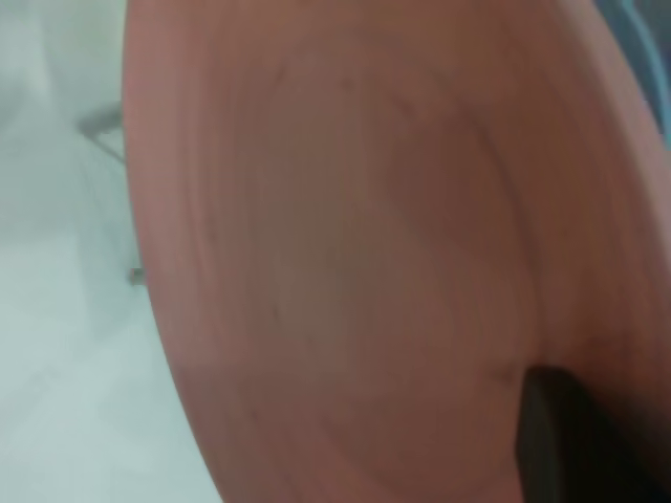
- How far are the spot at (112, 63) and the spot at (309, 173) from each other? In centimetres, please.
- They're about 16.6 cm apart.
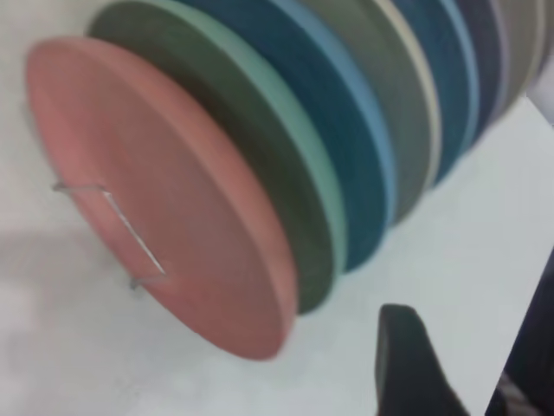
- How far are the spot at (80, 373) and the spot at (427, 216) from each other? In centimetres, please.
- They're about 33.5 cm apart.
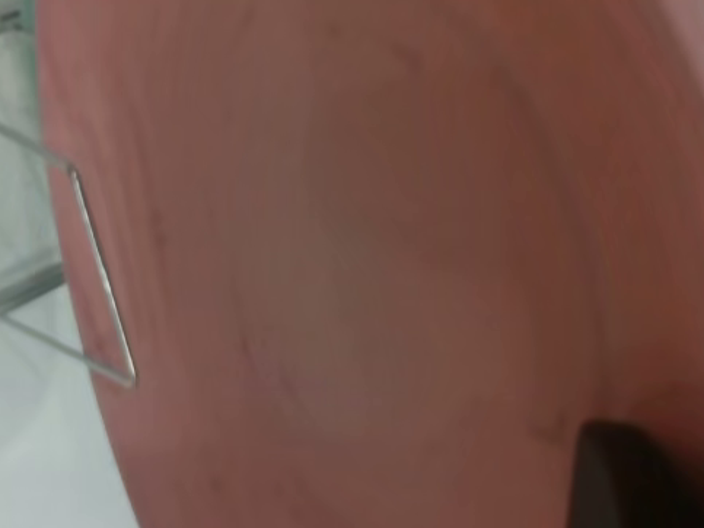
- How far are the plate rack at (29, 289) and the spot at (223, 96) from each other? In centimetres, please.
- They're about 13.8 cm apart.
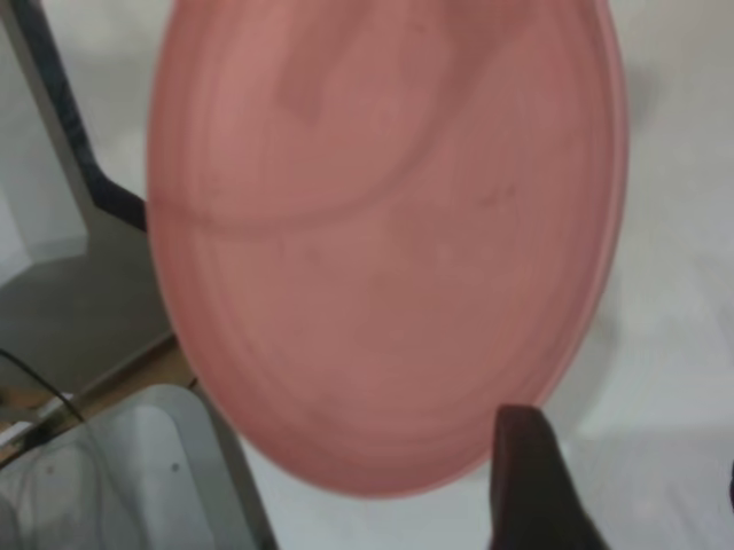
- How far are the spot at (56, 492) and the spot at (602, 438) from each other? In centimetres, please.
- They're about 64.9 cm apart.
